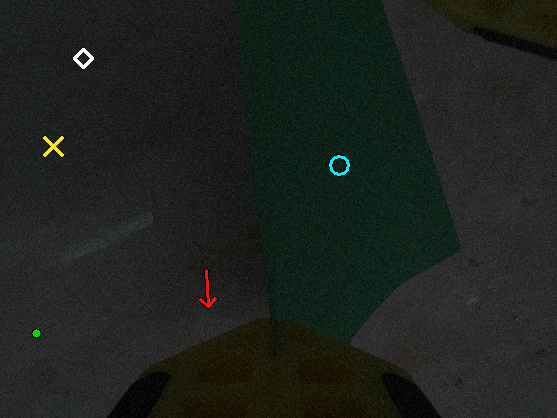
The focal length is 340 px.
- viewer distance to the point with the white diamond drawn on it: 15.8 cm
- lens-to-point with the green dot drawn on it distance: 17.1 cm
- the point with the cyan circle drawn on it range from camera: 18.9 cm
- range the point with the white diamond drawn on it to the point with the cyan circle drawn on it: 13.7 cm
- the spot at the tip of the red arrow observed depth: 18.7 cm
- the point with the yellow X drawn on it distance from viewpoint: 16.0 cm
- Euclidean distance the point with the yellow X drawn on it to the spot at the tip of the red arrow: 11.0 cm
